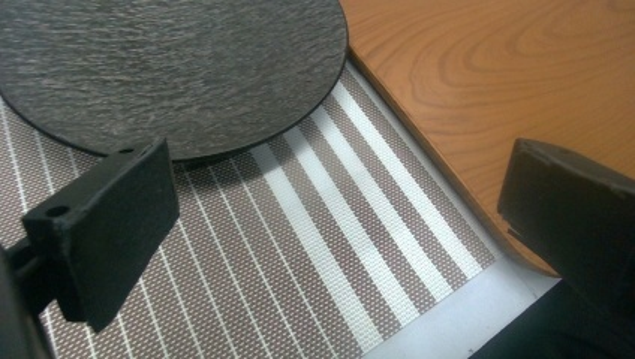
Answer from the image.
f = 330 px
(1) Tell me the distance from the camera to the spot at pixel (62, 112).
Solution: 16.5 centimetres
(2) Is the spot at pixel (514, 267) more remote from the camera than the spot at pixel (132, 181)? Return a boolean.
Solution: true
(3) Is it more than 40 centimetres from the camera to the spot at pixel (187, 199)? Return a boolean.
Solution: false
